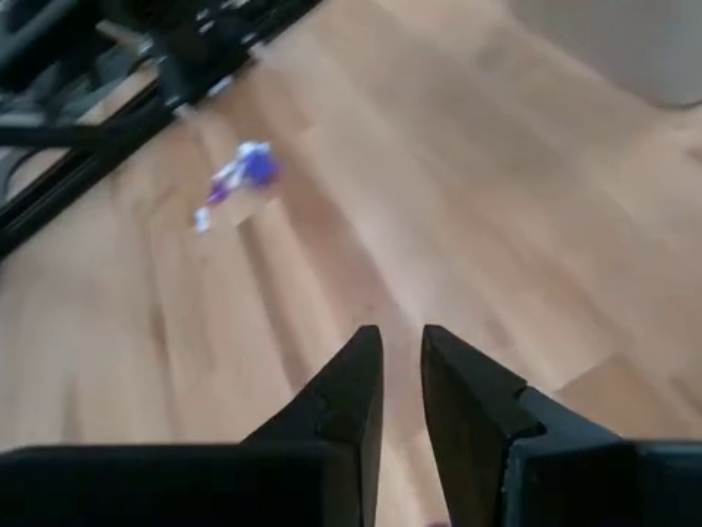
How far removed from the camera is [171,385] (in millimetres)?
358

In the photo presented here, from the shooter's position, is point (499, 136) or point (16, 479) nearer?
point (16, 479)

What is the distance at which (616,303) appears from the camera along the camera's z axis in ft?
0.78

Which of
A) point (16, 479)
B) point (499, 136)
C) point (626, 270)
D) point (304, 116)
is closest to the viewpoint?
point (16, 479)

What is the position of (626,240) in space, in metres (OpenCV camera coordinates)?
(0.148, -0.012, 0.250)

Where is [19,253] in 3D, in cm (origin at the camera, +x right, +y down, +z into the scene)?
(-40.8, -1.2, 58.8)

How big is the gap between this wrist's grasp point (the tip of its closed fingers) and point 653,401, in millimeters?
167

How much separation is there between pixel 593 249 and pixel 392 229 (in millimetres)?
128

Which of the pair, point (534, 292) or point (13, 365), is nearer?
point (534, 292)

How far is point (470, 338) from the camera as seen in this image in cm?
26.6

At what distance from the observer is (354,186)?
36.7cm

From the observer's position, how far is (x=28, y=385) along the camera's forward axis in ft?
1.47

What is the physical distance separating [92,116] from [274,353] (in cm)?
53.9

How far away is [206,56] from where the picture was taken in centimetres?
52.2

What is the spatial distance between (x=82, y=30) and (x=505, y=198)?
87.0cm

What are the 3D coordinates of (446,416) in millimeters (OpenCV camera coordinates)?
(17, 27, 83)

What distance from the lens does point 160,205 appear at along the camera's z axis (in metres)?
0.49

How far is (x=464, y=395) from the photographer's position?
73 mm

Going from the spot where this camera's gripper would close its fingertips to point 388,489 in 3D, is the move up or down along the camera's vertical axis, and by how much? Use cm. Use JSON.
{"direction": "down", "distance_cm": 10.1}

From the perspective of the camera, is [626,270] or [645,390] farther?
[626,270]

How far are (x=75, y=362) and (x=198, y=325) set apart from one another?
0.14 metres

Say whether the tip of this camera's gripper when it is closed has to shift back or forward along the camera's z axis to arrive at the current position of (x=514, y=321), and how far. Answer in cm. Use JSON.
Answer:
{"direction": "forward", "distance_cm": 15.0}

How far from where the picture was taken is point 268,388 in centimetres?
31.5

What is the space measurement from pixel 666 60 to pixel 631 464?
11.03 inches

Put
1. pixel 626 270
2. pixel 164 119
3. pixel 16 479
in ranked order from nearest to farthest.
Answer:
pixel 16 479 → pixel 626 270 → pixel 164 119

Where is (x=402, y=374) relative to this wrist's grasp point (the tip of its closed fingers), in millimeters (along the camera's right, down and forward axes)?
(17, 46, 167)
